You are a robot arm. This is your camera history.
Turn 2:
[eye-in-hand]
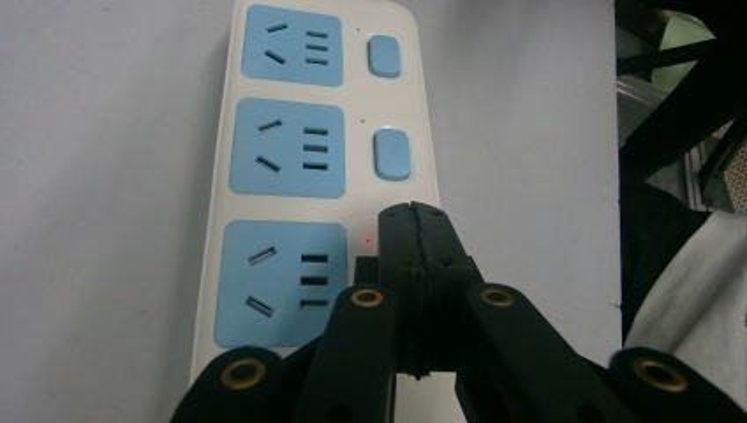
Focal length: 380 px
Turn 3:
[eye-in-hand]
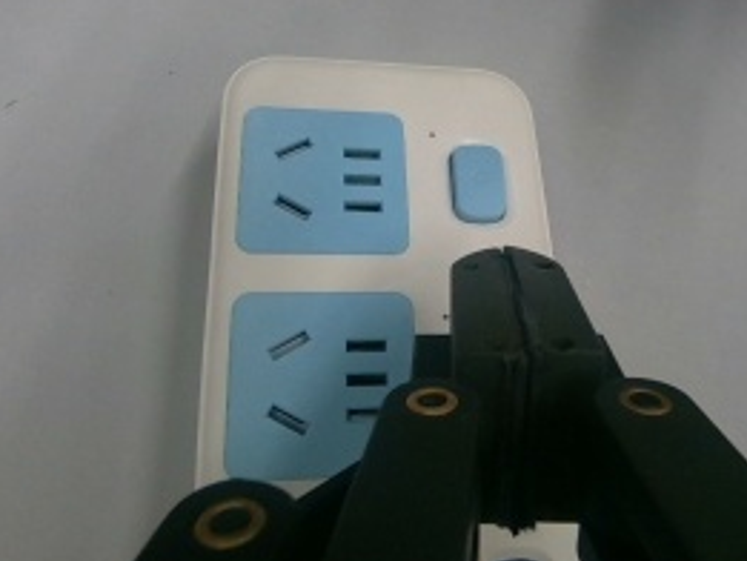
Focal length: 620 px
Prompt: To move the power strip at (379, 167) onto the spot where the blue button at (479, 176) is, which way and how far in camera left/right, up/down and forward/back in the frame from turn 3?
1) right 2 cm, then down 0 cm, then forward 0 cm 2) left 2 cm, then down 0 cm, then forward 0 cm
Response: 1)

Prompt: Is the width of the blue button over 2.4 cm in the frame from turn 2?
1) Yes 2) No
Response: 2)

